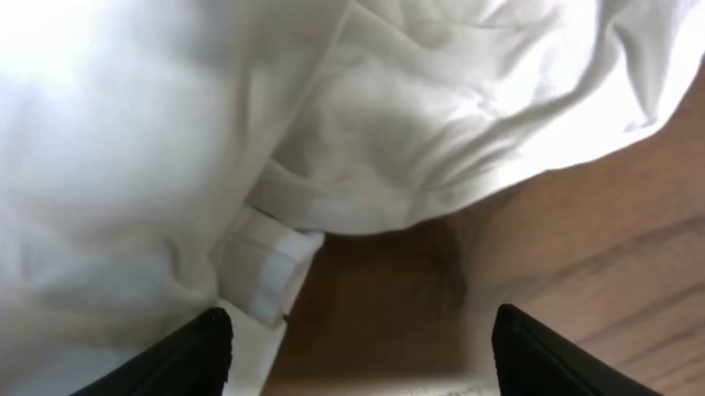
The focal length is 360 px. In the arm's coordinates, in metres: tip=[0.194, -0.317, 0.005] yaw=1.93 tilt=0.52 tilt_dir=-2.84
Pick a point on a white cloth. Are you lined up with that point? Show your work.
White cloth: pixel (354, 113)
Where the gripper would land: (350, 310)
Offset right in the picture ≈ 0.001 m
Offset up in the picture ≈ 0.062 m
Picture right, in the arm's axes = (cos(yaw), sin(yaw)) = (cos(1.93), sin(1.93)) = (-0.352, 0.936)
Picture up, in the arm's axes = (-sin(yaw), cos(yaw)) = (-0.936, -0.352)
Move = offset right × picture right + offset up × picture up = 0.001 × (-0.352, 0.936) + 0.062 × (-0.936, -0.352) = (-0.058, -0.021) m
Goal = tip + move = (0.194, -0.317) + (-0.058, -0.021) = (0.136, -0.338) m
Distance to move = √((-0.058)² + (-0.021)²) = 0.062 m
Lined up (within 0.02 m)? 0.062 ≥ 0.02, so no
